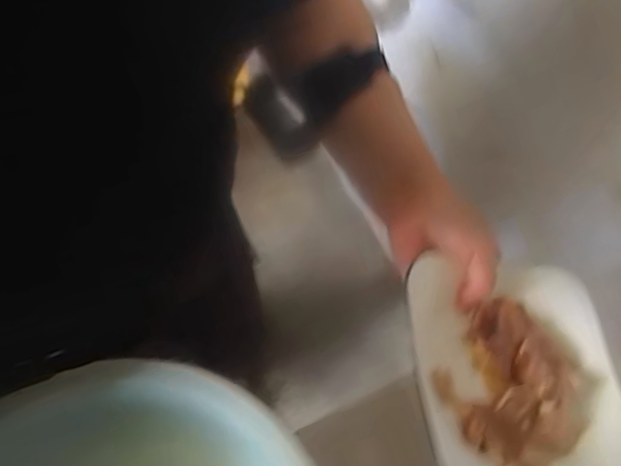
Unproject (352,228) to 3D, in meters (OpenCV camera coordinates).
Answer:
(0.095, -0.011, 1.282)

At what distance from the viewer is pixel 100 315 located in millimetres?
427

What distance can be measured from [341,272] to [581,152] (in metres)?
0.706

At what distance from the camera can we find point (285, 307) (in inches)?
47.36

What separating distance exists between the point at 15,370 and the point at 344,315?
2.910ft

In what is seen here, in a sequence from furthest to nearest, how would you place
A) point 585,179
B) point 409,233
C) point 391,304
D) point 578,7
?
point 391,304, point 585,179, point 578,7, point 409,233

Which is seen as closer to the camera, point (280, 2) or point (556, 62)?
point (280, 2)

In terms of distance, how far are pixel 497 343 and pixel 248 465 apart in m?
0.204

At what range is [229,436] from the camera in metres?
0.430

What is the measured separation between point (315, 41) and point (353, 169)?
0.323ft

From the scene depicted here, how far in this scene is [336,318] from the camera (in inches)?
47.77

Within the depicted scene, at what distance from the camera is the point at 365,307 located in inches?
48.35

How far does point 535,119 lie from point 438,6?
18.6cm

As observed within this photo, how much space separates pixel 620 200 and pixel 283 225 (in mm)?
767

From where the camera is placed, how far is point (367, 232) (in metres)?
1.279

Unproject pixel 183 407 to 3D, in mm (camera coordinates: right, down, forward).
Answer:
(-99, 136, 437)

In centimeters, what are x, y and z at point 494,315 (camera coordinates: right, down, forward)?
(13.5, 6.0, 41.6)

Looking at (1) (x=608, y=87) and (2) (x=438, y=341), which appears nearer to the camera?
(2) (x=438, y=341)

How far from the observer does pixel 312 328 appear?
1197mm

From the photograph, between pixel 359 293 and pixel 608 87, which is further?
pixel 359 293

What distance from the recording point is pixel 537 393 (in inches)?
15.27

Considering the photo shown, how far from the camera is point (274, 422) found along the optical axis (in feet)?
1.324

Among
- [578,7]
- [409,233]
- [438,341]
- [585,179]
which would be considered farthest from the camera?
[585,179]
